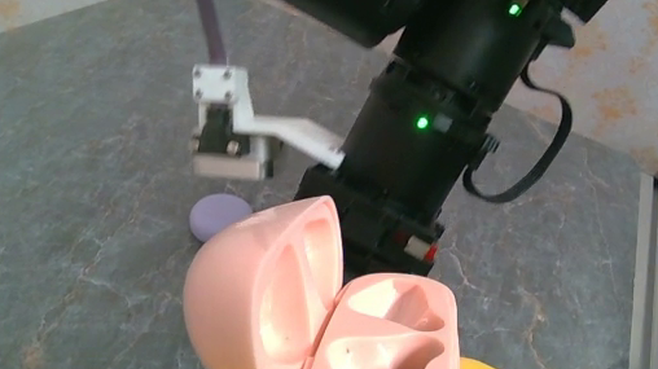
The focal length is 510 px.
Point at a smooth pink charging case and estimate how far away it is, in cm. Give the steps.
Position in the image: (369, 354)
Opposite edges: (198, 354), (459, 354)
Apparent size = 459 - 198 = 261 px
Actual size: about 3.6 cm
Distance = focal length * actual size / apparent size = 510 * 3.6 / 261 = 7.0 cm
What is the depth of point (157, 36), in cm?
61.6
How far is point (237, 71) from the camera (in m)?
0.228
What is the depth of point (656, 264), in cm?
50.3
